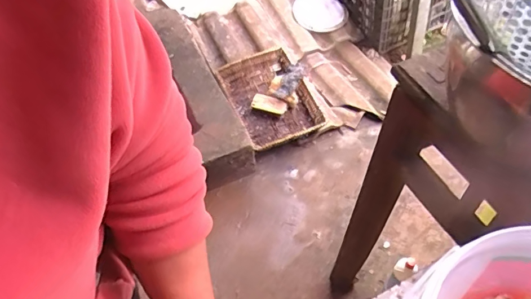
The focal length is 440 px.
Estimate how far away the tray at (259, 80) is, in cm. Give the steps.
Opposite edges: (249, 56), (293, 140)
Real size ≈ 34.6 cm
Apparent size = √((293 − 249)² + (140 − 56)²) = 95 px
Depth = focal length × real size / apparent size = 440 × 34.6 / 95 = 160.3 cm
